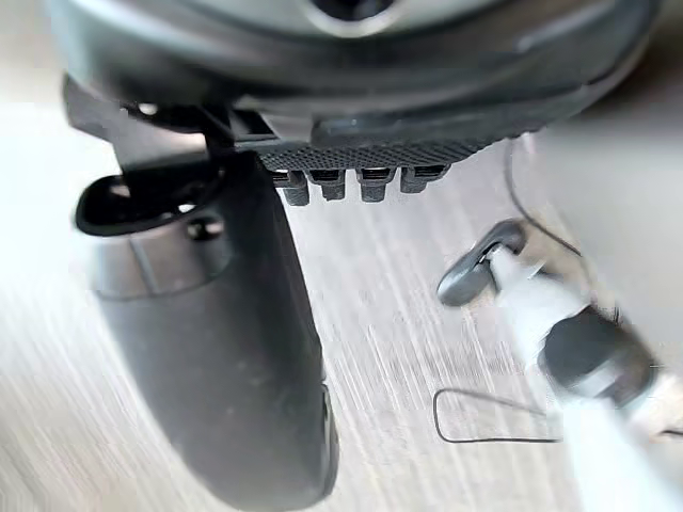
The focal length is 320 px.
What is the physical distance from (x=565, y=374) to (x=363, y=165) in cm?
37.0

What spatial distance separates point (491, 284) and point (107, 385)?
0.911 meters

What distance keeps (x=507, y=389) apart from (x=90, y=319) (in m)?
0.950

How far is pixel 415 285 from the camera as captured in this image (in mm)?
643

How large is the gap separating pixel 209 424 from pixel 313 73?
0.063m

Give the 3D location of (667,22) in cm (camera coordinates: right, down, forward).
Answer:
(9.0, -6.7, 8.6)

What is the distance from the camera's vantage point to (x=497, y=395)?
68.5 centimetres

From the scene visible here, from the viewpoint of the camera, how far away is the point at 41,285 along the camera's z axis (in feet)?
2.452

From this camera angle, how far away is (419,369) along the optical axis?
0.687 m

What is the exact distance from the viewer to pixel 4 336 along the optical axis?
0.792 m

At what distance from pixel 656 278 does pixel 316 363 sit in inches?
6.87

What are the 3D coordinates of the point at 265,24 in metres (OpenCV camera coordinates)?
(-0.010, -0.029, 0.039)

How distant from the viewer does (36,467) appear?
872 mm

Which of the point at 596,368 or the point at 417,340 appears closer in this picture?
the point at 596,368

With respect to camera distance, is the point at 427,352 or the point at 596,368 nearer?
the point at 596,368

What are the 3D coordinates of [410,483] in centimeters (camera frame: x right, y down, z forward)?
(14.7, 52.4, 75.7)

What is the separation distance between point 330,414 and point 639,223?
159 mm

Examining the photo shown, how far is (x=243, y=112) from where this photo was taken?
0.052 metres

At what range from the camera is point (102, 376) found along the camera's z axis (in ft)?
2.557

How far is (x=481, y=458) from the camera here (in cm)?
72.3

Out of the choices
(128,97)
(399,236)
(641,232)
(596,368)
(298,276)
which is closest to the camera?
(128,97)

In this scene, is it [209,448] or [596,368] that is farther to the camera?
[596,368]

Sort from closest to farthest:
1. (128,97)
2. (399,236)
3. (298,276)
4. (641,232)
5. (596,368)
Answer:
1. (128,97)
2. (298,276)
3. (641,232)
4. (596,368)
5. (399,236)
